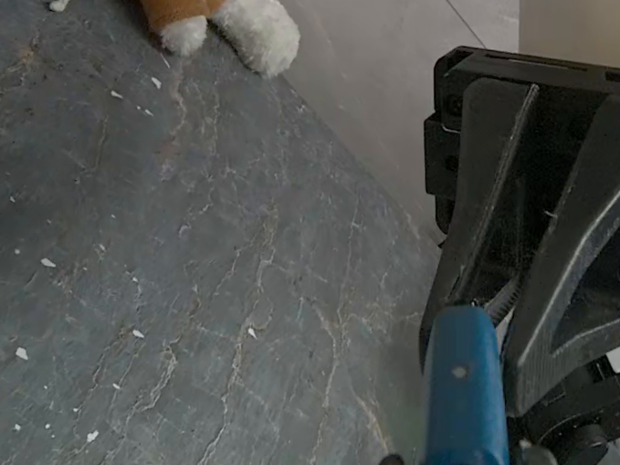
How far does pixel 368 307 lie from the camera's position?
1.786 ft

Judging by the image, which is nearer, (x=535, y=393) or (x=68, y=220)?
(x=535, y=393)

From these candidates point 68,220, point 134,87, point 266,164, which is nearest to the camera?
point 68,220

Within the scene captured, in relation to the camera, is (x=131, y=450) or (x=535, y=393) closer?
(x=535, y=393)

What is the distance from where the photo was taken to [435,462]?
0.274 feet

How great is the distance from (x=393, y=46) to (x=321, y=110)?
0.113 meters

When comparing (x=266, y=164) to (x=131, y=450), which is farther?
(x=266, y=164)

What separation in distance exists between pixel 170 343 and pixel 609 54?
0.294 meters

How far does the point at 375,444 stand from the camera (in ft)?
1.479

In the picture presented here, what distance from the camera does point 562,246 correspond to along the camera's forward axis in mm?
126

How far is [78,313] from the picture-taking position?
1.181 feet

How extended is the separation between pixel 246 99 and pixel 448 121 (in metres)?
0.430

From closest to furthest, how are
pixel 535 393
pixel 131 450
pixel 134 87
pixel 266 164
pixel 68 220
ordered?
pixel 535 393 < pixel 131 450 < pixel 68 220 < pixel 134 87 < pixel 266 164

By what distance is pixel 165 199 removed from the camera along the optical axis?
45.0 cm

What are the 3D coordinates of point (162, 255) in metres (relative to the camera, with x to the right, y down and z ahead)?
(-0.085, 0.010, 0.421)

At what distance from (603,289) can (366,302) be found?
388mm

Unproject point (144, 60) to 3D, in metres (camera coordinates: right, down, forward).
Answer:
(-0.124, -0.130, 0.523)

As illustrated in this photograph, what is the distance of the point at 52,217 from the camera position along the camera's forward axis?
382 mm

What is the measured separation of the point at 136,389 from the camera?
1.175 ft

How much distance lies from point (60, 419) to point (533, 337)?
261 millimetres

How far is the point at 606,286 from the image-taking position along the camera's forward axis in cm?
15.8

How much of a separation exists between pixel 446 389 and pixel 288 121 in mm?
551

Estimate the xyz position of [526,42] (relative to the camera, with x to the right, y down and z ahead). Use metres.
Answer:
(0.067, -0.056, 0.178)
